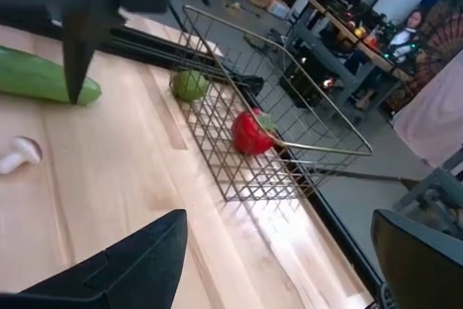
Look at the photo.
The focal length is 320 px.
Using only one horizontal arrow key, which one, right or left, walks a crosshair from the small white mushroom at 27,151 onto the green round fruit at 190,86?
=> right
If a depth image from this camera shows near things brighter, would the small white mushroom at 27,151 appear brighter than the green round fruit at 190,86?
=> yes
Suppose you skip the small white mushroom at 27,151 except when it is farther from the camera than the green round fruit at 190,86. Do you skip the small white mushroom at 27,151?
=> yes
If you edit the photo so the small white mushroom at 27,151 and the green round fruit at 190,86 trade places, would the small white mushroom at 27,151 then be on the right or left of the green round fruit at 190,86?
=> right
